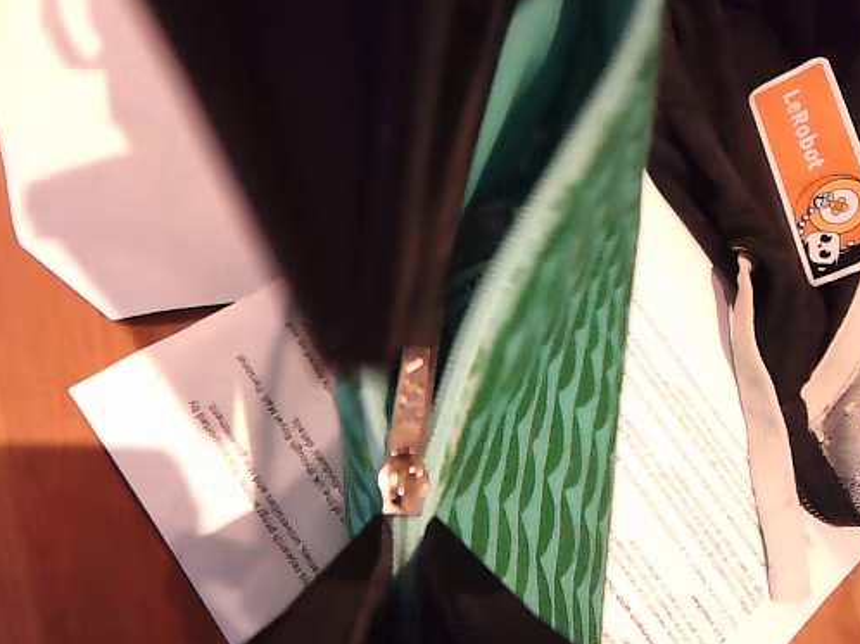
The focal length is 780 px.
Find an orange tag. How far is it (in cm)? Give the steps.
Location: (809, 138)
Endpoints: (788, 73), (854, 271)
Size in pixels = √((854 − 788)² + (271 − 73)²) = 209 px
Physical size ≈ 9.9 cm
Depth = focal length × physical size / size in pixels = 780 × 9.9 / 209 = 36.9 cm
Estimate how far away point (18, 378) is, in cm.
23.0
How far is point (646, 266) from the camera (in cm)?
32.1
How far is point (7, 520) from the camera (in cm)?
21.8
